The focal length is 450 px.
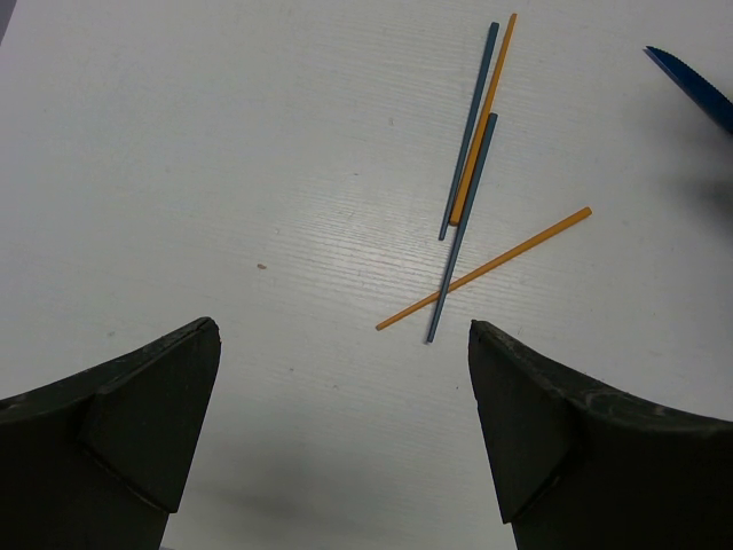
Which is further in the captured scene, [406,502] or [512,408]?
[406,502]

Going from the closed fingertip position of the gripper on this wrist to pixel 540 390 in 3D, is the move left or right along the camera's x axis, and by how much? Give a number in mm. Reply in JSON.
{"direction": "right", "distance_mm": 42}

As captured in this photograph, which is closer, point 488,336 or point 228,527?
point 488,336

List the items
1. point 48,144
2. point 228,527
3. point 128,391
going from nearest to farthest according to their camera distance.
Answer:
point 128,391
point 228,527
point 48,144

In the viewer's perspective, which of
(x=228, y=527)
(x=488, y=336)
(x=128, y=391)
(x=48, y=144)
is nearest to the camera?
(x=128, y=391)

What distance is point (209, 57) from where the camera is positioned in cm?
35.9

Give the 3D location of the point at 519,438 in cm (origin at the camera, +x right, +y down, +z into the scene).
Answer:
(3.6, 3.6, 10.1)

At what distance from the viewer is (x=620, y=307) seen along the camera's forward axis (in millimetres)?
337

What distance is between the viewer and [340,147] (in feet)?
1.148

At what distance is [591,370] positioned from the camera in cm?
33.0

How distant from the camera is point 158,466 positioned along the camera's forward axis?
10.5cm

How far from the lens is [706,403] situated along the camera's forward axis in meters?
0.328

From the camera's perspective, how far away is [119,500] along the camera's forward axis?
0.089 meters

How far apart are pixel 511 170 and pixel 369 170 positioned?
0.111 meters

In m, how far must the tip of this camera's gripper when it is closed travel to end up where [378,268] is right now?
0.191

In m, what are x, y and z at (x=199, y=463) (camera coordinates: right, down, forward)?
(-0.112, 0.131, 0.317)

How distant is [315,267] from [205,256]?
3.27 inches

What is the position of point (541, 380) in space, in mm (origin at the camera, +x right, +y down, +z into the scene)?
(37, 21, 91)

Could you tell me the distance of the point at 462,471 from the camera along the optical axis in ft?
1.044

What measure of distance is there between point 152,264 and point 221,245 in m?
0.053

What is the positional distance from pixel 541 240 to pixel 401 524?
23.0 centimetres

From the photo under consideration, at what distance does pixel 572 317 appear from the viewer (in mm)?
335

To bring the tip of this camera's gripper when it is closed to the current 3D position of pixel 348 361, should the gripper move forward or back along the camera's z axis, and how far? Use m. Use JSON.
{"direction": "forward", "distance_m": 0.178}

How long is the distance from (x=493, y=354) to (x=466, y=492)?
0.239 m

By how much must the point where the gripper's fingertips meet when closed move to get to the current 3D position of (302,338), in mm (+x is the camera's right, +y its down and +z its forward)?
(-35, 27, 180)

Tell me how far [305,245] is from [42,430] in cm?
27.6

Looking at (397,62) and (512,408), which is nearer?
(512,408)
